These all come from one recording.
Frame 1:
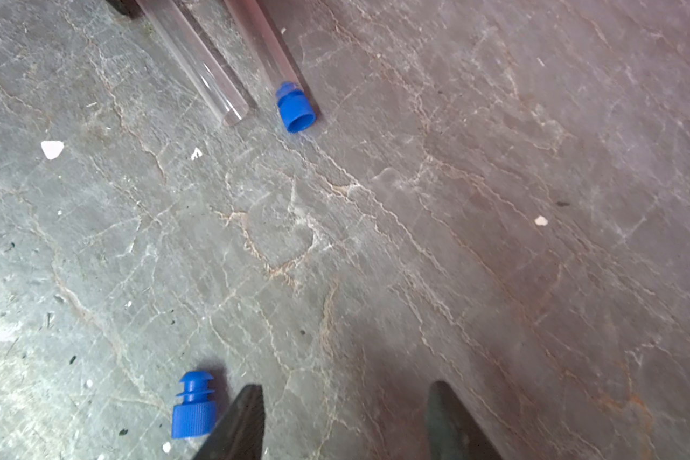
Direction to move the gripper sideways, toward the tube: left.
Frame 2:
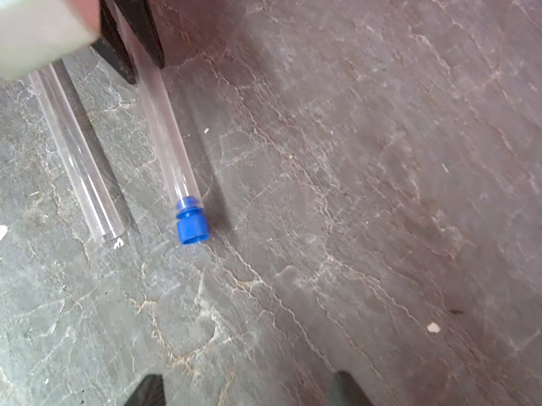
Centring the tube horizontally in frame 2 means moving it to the right.
